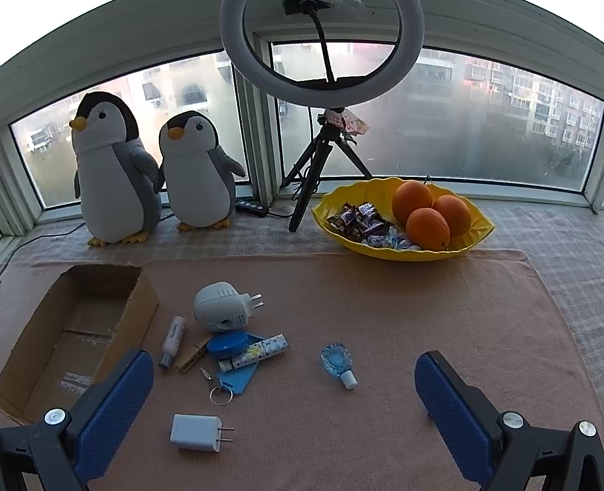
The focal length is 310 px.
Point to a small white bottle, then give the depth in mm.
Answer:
[174,342], 346 mm

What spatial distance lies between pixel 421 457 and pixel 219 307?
27.9cm

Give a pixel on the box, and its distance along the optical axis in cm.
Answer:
(76, 340), 35.4 cm

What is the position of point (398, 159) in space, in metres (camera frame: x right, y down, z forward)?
(0.203, -0.180, 0.613)

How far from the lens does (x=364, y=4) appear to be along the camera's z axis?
0.357 metres

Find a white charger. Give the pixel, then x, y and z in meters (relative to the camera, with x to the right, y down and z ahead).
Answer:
[199, 433], at (-0.098, 0.182, 0.251)

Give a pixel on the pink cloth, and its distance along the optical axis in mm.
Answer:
(357, 466), 241 mm

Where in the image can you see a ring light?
[322, 21]

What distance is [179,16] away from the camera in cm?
37.4

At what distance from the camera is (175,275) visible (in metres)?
0.464

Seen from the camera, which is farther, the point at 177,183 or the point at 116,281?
the point at 177,183

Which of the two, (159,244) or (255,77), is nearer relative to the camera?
(255,77)

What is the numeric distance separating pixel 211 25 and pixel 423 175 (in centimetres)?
51.0

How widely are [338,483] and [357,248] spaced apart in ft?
0.997

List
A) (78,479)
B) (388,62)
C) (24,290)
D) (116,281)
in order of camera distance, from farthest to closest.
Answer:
1. (24,290)
2. (116,281)
3. (388,62)
4. (78,479)

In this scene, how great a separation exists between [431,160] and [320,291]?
398 millimetres

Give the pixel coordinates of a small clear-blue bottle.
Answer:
[337,363]

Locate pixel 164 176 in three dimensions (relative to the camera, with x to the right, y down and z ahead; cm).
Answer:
(-25.2, -13.0, 52.5)

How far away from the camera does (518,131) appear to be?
549 millimetres

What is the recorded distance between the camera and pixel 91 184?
483 mm

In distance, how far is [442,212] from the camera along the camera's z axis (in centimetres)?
47.6

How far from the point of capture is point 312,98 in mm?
411

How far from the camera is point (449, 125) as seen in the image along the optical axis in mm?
560
